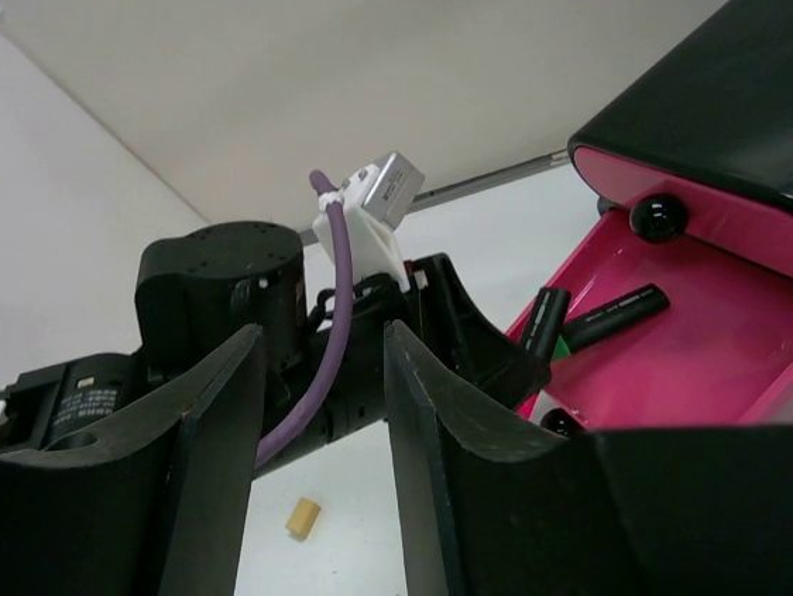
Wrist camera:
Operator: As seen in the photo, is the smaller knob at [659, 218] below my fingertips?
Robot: No
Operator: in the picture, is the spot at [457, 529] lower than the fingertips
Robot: Yes
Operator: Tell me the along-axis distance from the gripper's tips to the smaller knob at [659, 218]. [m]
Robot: About 0.141 m
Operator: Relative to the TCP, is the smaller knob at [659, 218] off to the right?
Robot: Yes
